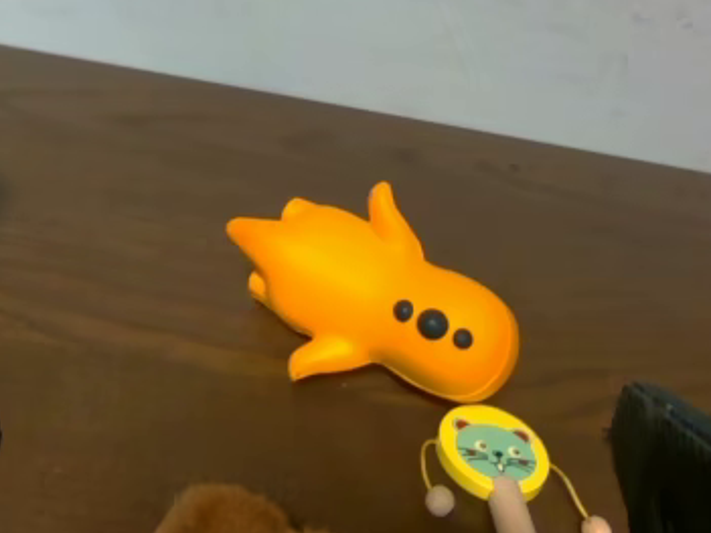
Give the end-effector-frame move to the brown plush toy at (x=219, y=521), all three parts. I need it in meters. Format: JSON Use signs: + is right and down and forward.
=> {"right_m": -0.024, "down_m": 0.101, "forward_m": 0.064}
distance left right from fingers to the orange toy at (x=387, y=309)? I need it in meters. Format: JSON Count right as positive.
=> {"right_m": 0.040}
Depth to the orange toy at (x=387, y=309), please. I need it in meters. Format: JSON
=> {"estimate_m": 0.303}
